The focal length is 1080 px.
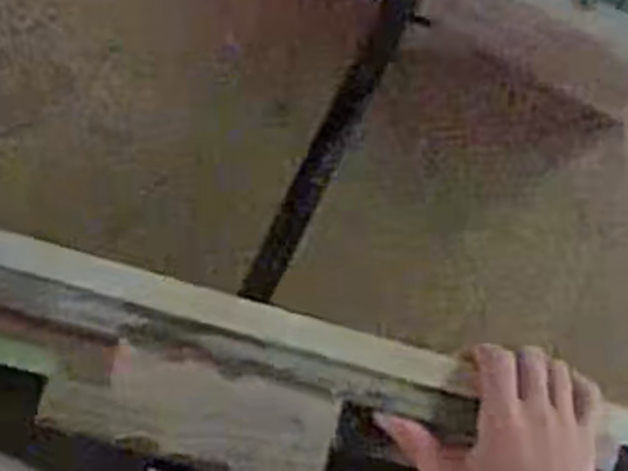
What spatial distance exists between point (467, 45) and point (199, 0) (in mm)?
192

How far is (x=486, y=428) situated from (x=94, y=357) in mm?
251

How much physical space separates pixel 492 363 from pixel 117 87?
0.327 meters

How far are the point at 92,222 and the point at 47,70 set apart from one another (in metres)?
0.111

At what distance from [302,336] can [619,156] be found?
0.285 m

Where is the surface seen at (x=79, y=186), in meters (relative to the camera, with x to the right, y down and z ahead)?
(-0.168, -0.035, 0.773)

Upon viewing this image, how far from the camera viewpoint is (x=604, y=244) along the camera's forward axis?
81.4cm

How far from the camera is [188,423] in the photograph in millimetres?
677

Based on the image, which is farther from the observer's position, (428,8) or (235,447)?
(428,8)

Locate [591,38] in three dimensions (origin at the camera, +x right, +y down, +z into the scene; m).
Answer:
(0.195, -0.138, 0.782)

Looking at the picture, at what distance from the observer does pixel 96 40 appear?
774mm

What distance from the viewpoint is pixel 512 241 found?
2.674 ft

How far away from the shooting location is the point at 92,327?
2.176 ft

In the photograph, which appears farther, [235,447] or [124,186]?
[124,186]

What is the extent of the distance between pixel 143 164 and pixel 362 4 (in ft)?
0.625

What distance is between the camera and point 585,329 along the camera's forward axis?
2.692ft

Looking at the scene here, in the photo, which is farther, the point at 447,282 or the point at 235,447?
the point at 447,282

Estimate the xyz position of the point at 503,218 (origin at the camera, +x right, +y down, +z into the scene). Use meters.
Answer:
(0.141, -0.012, 0.813)

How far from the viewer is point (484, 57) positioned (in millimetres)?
785

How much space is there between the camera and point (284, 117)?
2.540ft

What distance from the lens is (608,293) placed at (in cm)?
81.8
